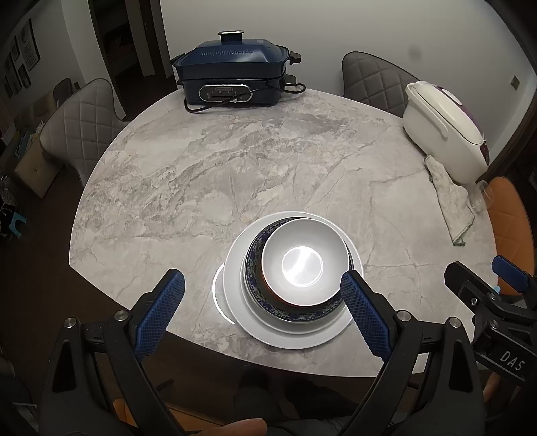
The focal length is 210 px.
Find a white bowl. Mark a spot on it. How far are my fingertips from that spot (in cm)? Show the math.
Where the fingertips would meet: pixel (262, 271), depth ≈ 13.1 cm
White bowl: pixel (304, 258), depth ≈ 27.9 cm
Ahead = object depth - fingertip depth = 27.9 - 13.1 = 14.8 cm
Right of the fingertips ≈ 5.8 cm
Down from the fingertips ≈ 2.1 cm
Distance = √(ahead² + right² + down²) = √(14.8² + 5.8² + 2.1²) = 16.0 cm
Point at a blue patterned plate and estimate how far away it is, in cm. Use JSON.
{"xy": [254, 279], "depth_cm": 25.3}
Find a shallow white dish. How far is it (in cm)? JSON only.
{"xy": [234, 294], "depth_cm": 28.6}
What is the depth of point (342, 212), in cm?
37.9
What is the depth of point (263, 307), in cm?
24.3
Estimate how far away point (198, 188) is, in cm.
40.0
